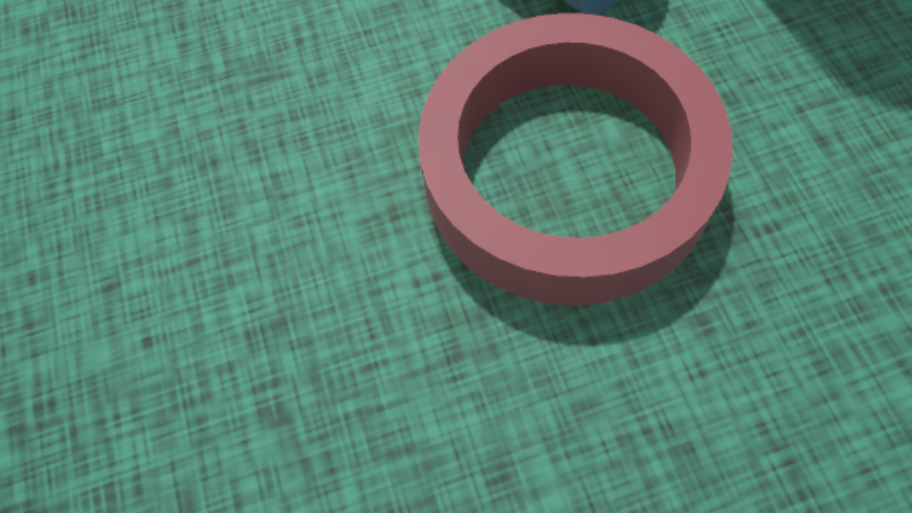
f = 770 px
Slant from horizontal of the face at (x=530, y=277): 89 degrees
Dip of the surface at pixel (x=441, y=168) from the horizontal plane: 0 degrees
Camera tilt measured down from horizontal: 65 degrees
